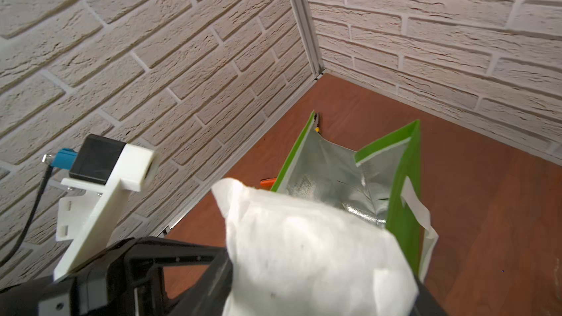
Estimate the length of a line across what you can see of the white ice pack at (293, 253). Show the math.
True size ≈ 5.7 cm
Endpoints: (228, 253), (403, 253)
Size in the image = 403 - 228 = 175 px
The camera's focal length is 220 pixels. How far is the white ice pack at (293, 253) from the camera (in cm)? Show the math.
Distance from the camera = focal length * true size / size in the image = 220 * 5.7 / 175 = 7.2 cm
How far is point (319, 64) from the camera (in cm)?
76.7
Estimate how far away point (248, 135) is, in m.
0.690
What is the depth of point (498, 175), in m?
0.426
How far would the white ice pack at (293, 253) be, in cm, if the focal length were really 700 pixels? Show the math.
Distance from the camera = focal length * true size / size in the image = 700 * 5.7 / 175 = 22.8 cm
